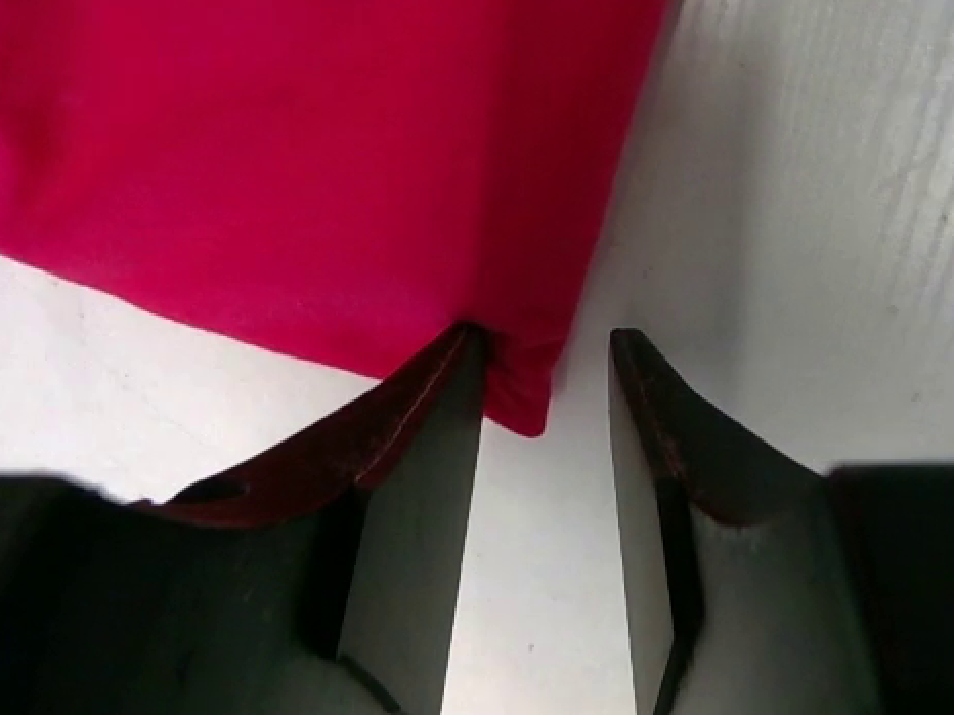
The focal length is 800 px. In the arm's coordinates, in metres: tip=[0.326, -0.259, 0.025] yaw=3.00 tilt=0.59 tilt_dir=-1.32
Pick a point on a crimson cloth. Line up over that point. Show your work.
Crimson cloth: pixel (293, 23)
Going straight down, the gripper lands at: (548, 336)
Gap right in the image ≈ -0.041 m
Gap up in the image ≈ 0.057 m
Image right, in the arm's axes = (cos(yaw), sin(yaw)) = (cos(3.00), sin(3.00)) = (-0.990, 0.141)
Image up, in the arm's axes = (-sin(yaw), cos(yaw)) = (-0.141, -0.990)
Move = gap right × image right + gap up × image up = -0.041 × (-0.990, 0.141) + 0.057 × (-0.141, -0.990) = (0.033, -0.062) m
New position = tip + move = (0.326, -0.259) + (0.033, -0.062) = (0.359, -0.321) m
Length of the move = √(0.033² + (-0.062)²) = 0.070 m
Lined up before the move (within 0.02 m)? 0.070 ≥ 0.02, so no
